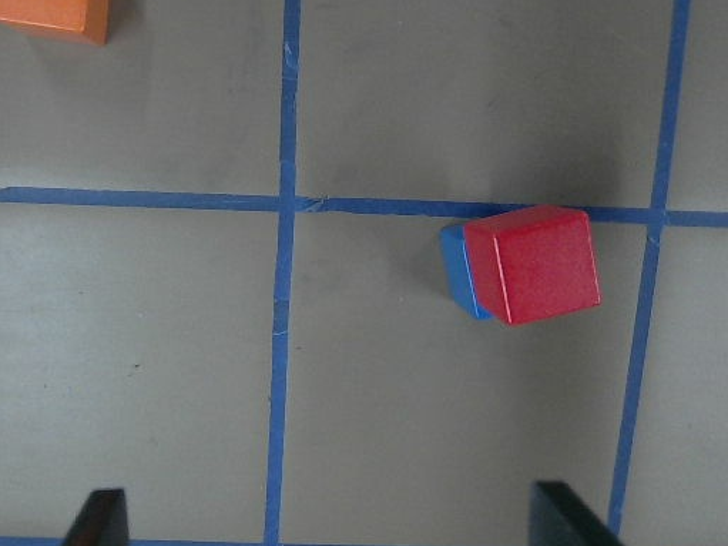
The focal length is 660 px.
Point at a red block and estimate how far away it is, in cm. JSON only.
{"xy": [530, 254], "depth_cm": 33.9}
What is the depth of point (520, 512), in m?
0.46
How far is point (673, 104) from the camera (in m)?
0.42
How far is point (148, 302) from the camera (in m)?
0.43
